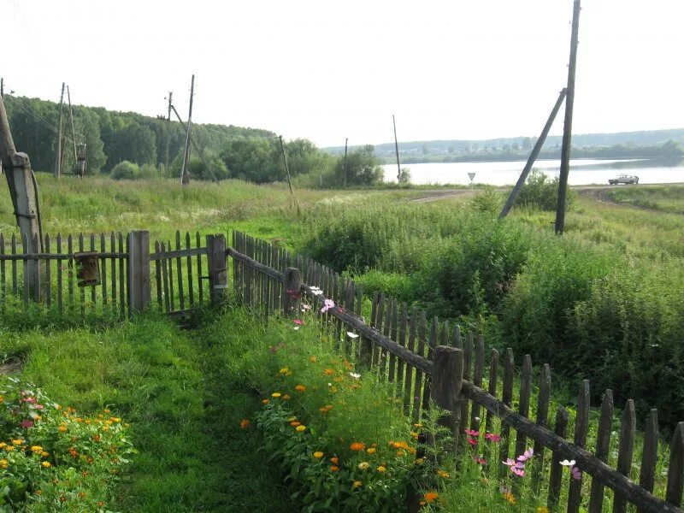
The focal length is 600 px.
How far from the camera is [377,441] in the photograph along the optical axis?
12.0ft

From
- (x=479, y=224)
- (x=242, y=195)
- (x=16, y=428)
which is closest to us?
(x=16, y=428)

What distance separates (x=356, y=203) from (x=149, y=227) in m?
9.55

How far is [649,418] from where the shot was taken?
248cm

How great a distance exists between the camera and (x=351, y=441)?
3785 millimetres

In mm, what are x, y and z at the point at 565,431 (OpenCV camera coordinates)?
(1125, 880, 3000)

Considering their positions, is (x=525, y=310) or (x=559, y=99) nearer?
(x=525, y=310)

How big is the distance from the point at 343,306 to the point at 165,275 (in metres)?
3.99

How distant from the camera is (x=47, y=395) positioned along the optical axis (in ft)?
18.1

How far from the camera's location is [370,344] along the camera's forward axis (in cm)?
480

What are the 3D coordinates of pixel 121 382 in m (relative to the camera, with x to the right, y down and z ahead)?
(-2.22, 1.27, 6.02)

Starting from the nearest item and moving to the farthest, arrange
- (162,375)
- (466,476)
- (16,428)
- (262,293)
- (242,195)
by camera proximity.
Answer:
(466,476)
(16,428)
(162,375)
(262,293)
(242,195)

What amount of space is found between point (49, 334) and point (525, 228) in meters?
8.67

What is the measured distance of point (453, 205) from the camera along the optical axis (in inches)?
886

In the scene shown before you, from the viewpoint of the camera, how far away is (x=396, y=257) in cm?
1181

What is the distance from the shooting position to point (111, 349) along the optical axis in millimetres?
6754

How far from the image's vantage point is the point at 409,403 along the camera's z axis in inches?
161

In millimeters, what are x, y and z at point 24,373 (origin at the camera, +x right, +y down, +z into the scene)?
(-3180, 1168, 5969)

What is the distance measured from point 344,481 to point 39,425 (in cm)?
231

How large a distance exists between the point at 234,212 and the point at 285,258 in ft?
54.9

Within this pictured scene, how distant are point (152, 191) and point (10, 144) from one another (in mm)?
19500

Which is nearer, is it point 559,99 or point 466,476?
point 466,476

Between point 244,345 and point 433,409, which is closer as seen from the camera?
point 433,409
